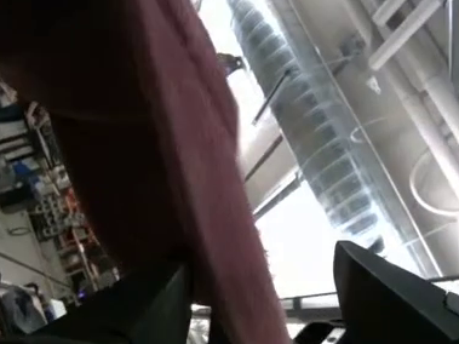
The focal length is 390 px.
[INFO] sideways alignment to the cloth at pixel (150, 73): 0.03m to the left.
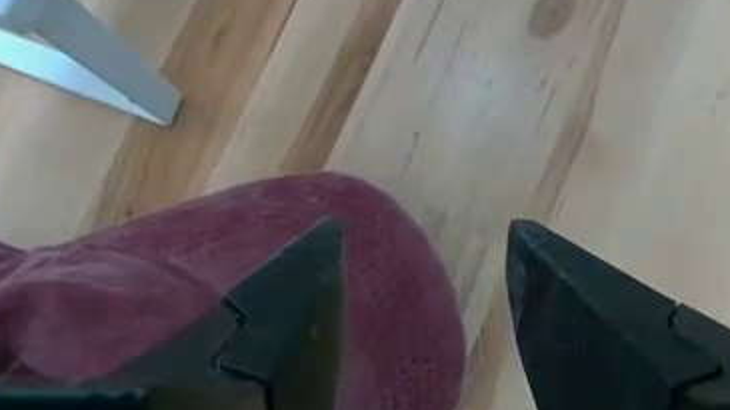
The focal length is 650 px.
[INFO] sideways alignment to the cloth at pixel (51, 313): 0.11m to the left.
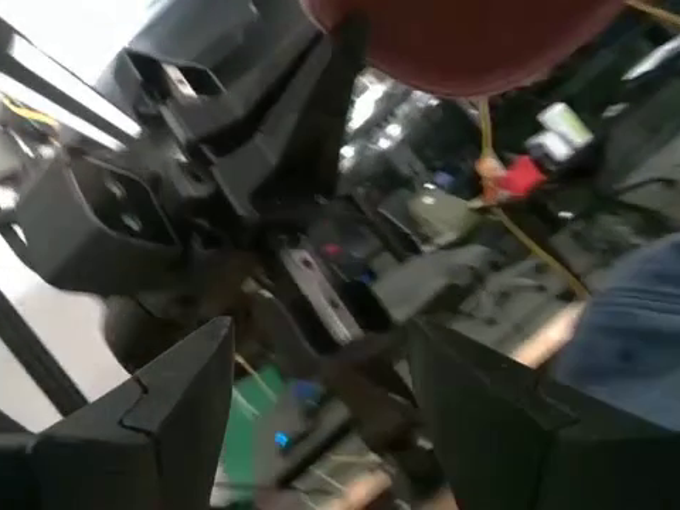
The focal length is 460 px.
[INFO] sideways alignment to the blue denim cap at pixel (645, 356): 0.19m to the right.
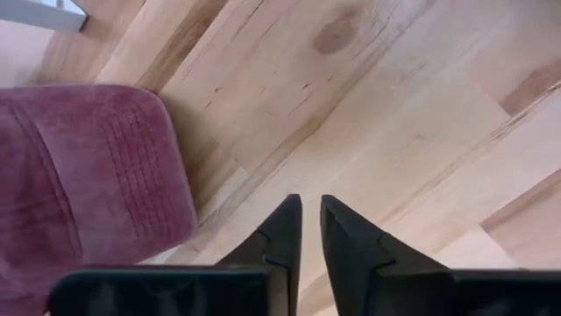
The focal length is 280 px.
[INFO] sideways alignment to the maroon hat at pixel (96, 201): 0.13m to the left.
